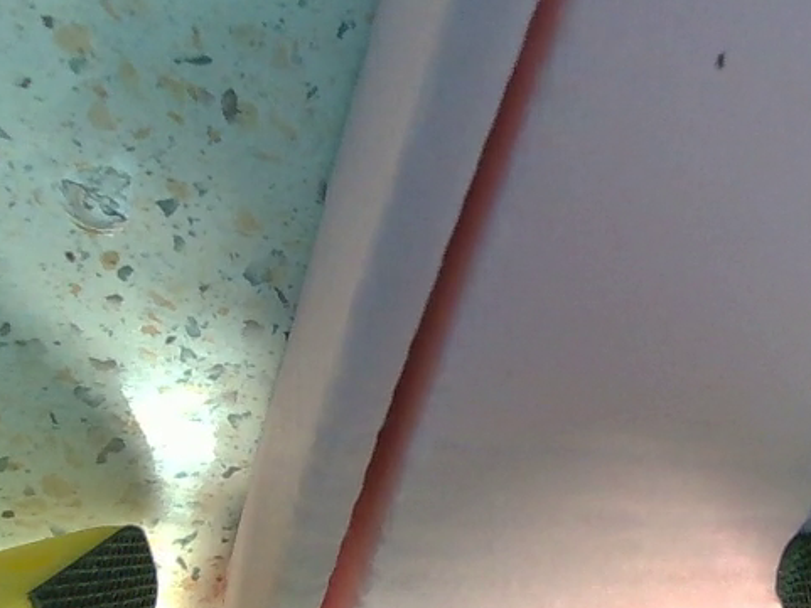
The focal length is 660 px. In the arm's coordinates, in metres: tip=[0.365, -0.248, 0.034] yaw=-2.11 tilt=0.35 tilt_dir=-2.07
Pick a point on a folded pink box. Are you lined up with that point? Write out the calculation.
Folded pink box: pixel (676, 342)
Going straight down, the gripper lands at: (465, 563)
Offset right in the picture ≈ 0.032 m
Offset up in the picture ≈ 0.028 m
Picture right, in the arm's axes = (cos(yaw), sin(yaw)) = (cos(-2.11), sin(-2.11)) = (-0.513, -0.858)
Picture up, in the arm's axes = (-sin(yaw), cos(yaw)) = (0.858, -0.513)
Move = offset right * picture right + offset up * picture up = 0.032 * (-0.513, -0.858) + 0.028 * (0.858, -0.513) = (0.008, -0.042) m
Goal = tip + move = (0.365, -0.248) + (0.008, -0.042) = (0.373, -0.290) m
Length of the move = sqrt(0.008^2 + (-0.042)^2) = 0.043 m
Lined up (within 0.02 m)? 0.043 >= 0.02, so no
